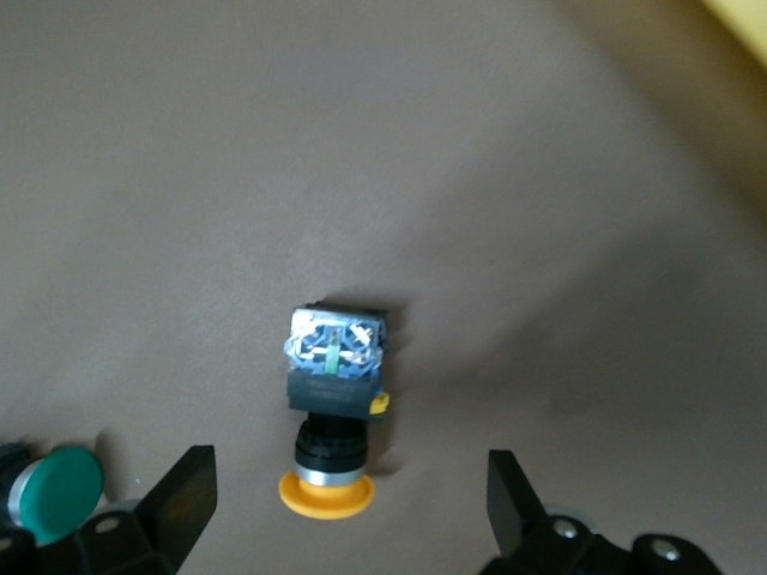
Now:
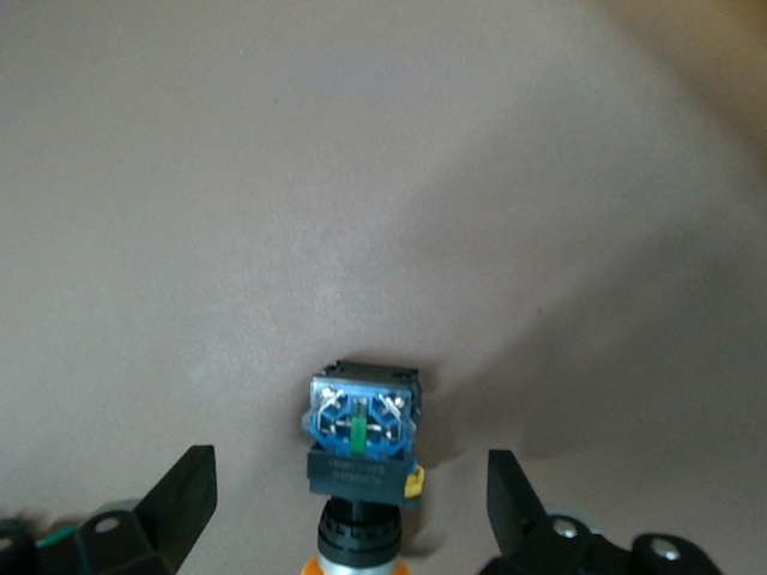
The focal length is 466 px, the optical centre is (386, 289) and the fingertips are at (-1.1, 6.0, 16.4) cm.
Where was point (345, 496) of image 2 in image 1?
[320, 411]
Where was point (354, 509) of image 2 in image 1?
[327, 423]
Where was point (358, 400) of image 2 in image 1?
[333, 330]
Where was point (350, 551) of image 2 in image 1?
[322, 458]
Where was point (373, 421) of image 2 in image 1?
[345, 347]
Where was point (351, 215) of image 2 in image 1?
[334, 173]
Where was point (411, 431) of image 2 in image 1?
[378, 357]
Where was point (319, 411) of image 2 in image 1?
[299, 339]
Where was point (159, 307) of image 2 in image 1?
[157, 251]
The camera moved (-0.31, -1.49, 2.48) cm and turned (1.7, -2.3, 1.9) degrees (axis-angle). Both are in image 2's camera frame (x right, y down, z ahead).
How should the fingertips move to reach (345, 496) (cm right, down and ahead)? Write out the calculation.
Same point in image 1: (320, 411)
Lens distortion: small
Corrected for the turn = (320, 411) rotated by (-1.7, 2.3, -1.9) degrees = (343, 427)
Disparity in y = 427 - 496 = -69 px
Pixels from centre = 427 - 289 = 138 px
Depth = (focal length * move down - pixels from centre * move ahead) / disparity = (466 * (-1.49) - 138 * 2.48) / (-69) = (-694.34 - 342.24) / (-69) = -1036.58 / (-69) = 15.0 cm
Right of the camera = (x - centre x) * depth / focal length = (345 - 386) * 15.0 / 466 = -1.3 cm
Down from the camera = (y - centre y) * depth / focal length = (496 - 289) * 15.0 / 466 = 6.7 cm
Offset = (right, down, depth) - fingertips = (-1.3, 6.7, 15.0) - (-1.1, 6.0, 16.4) = (-0.2, 0.7, -1.4) cm
Would the fingertips close on that exact spot? yes
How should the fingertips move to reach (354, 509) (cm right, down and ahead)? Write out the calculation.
Same point in image 1: (327, 423)
Lens distortion: small
Corrected for the turn = (327, 423) rotated by (-1.7, 2.3, -1.9) degrees = (350, 439)
Disparity in y = 439 - 509 = -70 px
Pixels from centre = 439 - 289 = 150 px
Depth = (focal length * move down - pixels from centre * move ahead) / disparity = (466 * (-1.49) - 150 * 2.48) / (-70) = (-694.34 - 372) / (-70) = -1066.34 / (-70) = 15.2 cm
Right of the camera = (x - centre x) * depth / focal length = (354 - 386) * 15.2 / 466 = -1.0 cm
Down from the camera = (y - centre y) * depth / focal length = (509 - 289) * 15.2 / 466 = 7.2 cm
Offset = (right, down, depth) - fingertips = (-1.0, 7.2, 15.2) - (-1.1, 6.0, 16.4) = (0.1, 1.2, -1.2) cm
Would the fingertips close on that exact spot? maybe
